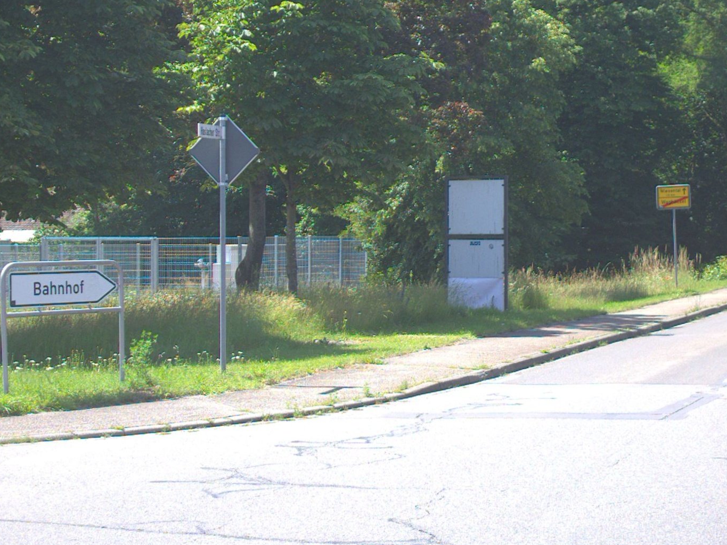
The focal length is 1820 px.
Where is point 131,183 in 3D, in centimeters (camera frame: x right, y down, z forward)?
(-326, -124, 2567)

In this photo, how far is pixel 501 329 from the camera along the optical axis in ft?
93.9

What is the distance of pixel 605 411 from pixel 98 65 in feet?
35.4

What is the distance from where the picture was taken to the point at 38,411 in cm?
1676

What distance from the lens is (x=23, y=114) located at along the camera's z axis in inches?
915

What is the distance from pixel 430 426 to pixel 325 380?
13.9 ft

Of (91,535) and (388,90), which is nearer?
(91,535)

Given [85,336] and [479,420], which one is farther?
[85,336]

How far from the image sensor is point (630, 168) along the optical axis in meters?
73.6

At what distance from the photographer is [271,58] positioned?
29348mm

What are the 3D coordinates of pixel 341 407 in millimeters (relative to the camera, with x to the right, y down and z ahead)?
(-213, 1289, 17577)

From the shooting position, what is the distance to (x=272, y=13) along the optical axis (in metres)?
30.0

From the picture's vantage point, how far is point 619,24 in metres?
71.5

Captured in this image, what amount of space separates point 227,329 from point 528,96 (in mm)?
25392

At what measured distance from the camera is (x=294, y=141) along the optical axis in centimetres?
3025

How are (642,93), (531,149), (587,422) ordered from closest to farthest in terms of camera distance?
1. (587,422)
2. (531,149)
3. (642,93)

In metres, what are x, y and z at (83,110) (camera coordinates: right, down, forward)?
(-3.85, -2.21, 25.08)

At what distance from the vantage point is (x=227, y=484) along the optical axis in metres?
11.8

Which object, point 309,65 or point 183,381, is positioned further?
point 309,65

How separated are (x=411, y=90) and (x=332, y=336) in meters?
4.57

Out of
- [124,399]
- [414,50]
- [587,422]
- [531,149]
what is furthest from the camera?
[531,149]

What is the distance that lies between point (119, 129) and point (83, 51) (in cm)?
134

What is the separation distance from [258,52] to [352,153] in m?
2.18
